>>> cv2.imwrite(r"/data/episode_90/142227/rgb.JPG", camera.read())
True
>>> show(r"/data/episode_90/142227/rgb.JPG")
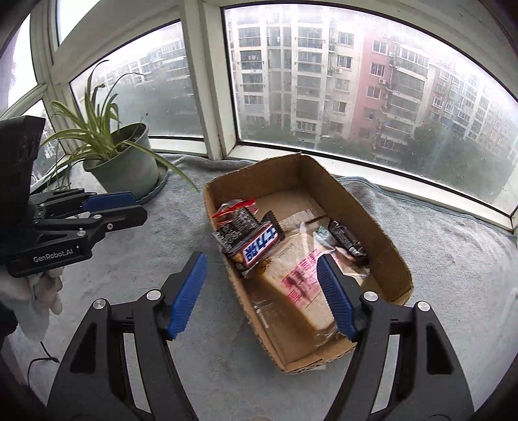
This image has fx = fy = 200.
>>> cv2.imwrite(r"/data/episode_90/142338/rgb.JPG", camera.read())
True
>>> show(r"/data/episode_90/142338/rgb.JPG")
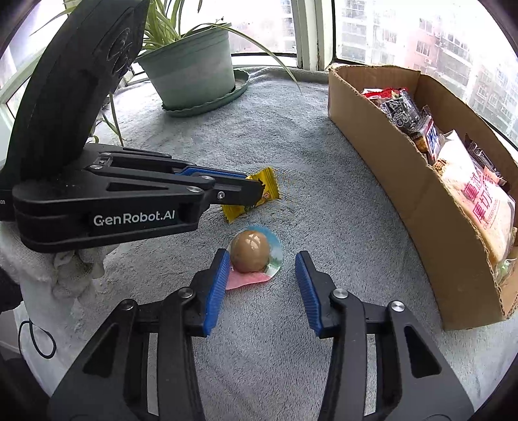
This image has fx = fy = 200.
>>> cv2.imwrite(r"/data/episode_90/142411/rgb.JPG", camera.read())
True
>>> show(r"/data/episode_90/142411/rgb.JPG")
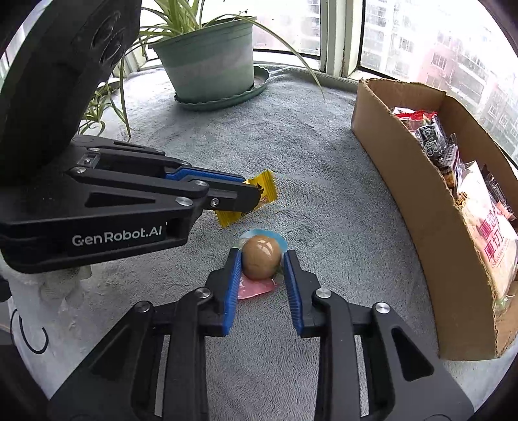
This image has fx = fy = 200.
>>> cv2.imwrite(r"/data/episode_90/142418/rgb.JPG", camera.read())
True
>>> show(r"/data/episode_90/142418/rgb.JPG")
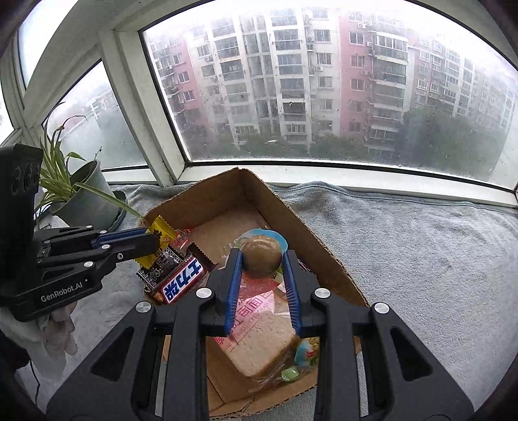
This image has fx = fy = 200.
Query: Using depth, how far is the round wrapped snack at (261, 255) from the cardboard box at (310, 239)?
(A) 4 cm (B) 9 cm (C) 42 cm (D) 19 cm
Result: (B)
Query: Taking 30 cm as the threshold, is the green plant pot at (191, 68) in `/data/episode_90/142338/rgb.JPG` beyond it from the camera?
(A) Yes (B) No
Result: (B)
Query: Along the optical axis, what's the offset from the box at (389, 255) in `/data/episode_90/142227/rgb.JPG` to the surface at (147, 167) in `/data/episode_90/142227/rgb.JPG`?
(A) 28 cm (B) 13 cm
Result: (B)
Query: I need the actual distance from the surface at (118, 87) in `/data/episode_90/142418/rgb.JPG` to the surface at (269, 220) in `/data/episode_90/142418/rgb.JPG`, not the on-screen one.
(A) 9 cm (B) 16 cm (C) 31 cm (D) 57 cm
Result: (C)
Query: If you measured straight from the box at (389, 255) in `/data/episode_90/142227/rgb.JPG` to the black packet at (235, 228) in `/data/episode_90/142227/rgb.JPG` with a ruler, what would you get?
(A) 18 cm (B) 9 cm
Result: (A)
